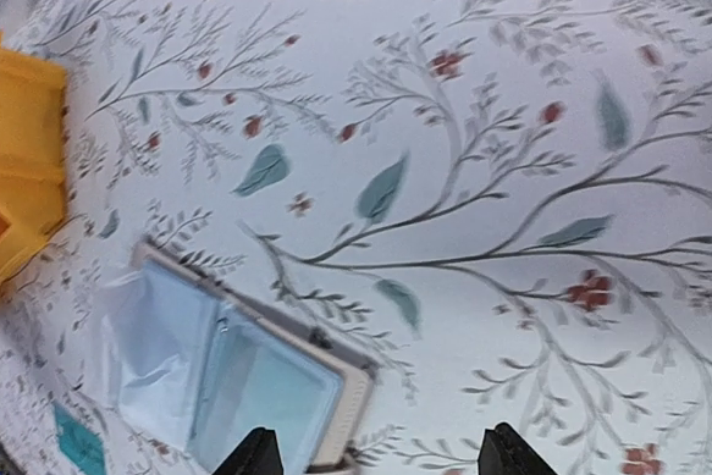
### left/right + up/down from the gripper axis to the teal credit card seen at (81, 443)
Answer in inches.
9.5 inches to the left, 6.9 inches down

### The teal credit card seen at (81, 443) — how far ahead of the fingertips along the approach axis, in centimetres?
9.4 centimetres

